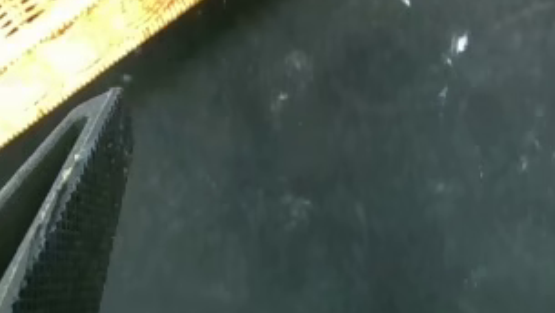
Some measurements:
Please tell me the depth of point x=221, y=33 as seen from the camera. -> ~29.7 centimeters
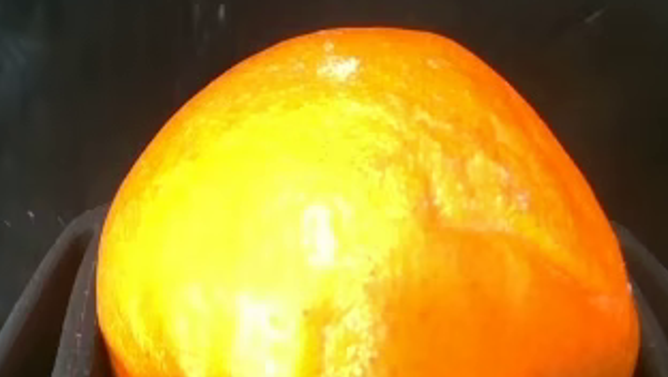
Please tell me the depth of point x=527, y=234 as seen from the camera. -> ~7.9 centimeters
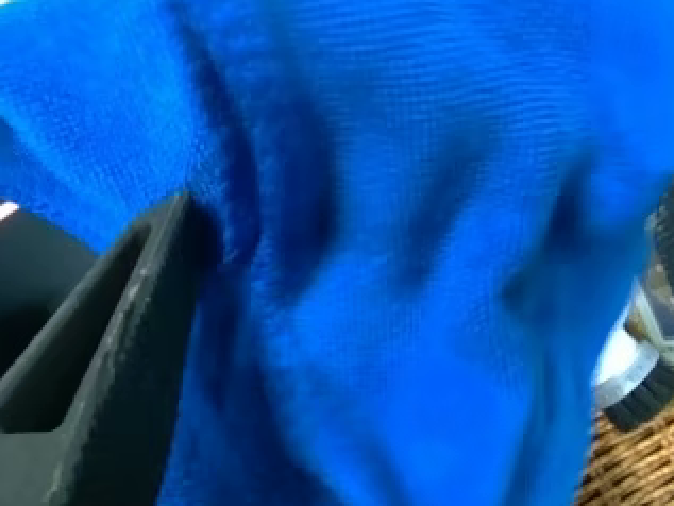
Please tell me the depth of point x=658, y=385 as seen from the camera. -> ~20.3 centimeters
